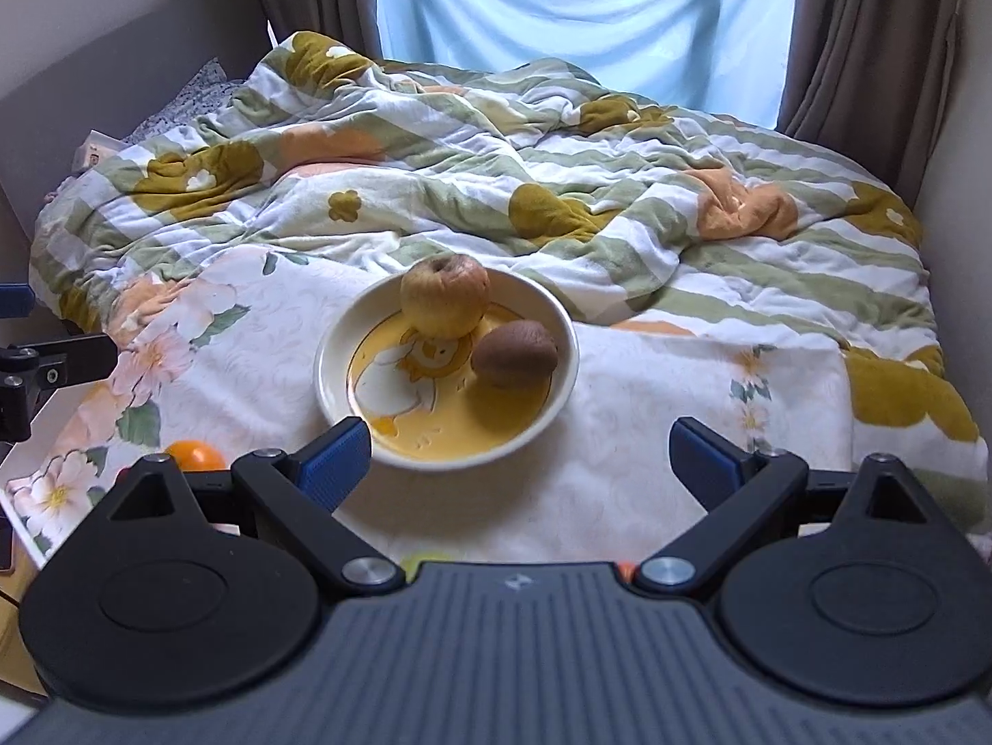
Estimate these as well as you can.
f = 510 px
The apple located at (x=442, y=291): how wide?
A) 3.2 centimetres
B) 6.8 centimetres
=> B
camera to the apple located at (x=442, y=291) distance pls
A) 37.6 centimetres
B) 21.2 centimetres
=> A
